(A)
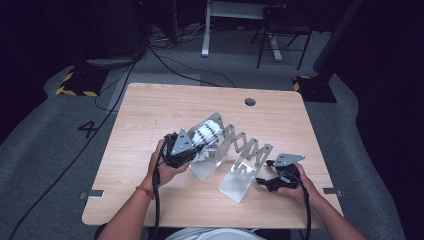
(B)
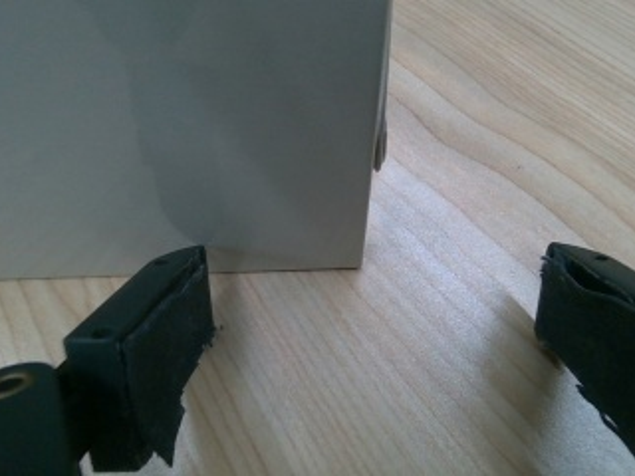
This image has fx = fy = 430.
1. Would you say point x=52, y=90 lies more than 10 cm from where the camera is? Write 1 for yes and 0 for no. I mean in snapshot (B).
0
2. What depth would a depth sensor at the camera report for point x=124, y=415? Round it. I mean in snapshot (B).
6 cm
